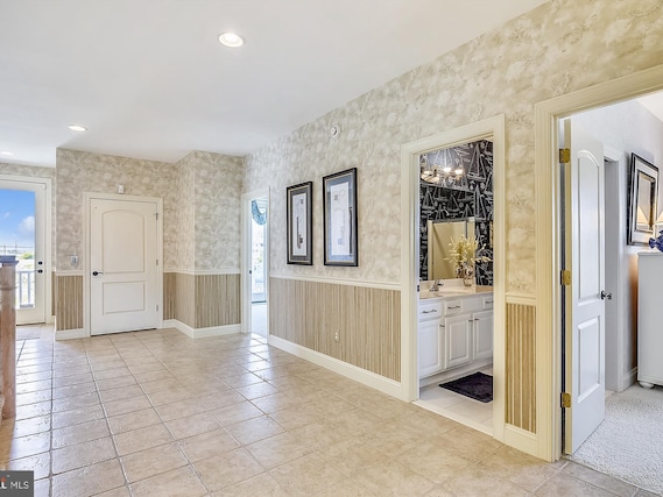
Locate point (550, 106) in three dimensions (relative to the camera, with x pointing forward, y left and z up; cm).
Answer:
(215, -124, 80)

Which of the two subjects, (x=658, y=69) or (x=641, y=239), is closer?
(x=658, y=69)

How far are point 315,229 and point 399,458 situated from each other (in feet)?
8.10

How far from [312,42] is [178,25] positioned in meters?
0.87

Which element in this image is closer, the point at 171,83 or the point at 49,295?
the point at 171,83

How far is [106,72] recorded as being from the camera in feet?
9.77

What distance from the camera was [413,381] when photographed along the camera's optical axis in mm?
3041

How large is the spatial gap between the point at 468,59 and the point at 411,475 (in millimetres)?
2628

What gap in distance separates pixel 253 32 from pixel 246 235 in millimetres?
3549

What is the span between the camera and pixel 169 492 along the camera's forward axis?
6.12 feet

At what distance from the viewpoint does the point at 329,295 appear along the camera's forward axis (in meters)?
3.93

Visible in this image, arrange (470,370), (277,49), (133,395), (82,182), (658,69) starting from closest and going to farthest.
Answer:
(658,69)
(277,49)
(133,395)
(470,370)
(82,182)

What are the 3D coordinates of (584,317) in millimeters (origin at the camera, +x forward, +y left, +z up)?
(2379, -1582, -431)

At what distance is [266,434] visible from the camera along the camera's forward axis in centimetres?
247

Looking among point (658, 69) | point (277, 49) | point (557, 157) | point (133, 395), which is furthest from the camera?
point (133, 395)

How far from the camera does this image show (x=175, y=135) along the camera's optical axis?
15.2ft

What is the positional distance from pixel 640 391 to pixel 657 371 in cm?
23

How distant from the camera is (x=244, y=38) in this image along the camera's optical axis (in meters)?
2.53

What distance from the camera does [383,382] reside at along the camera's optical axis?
10.6 ft

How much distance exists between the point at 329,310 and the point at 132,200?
151 inches

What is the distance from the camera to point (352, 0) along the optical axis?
85.2 inches

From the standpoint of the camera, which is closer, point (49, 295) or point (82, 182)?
point (82, 182)

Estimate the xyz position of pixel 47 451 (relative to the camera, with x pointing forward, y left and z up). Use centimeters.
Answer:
(226, 173, -123)
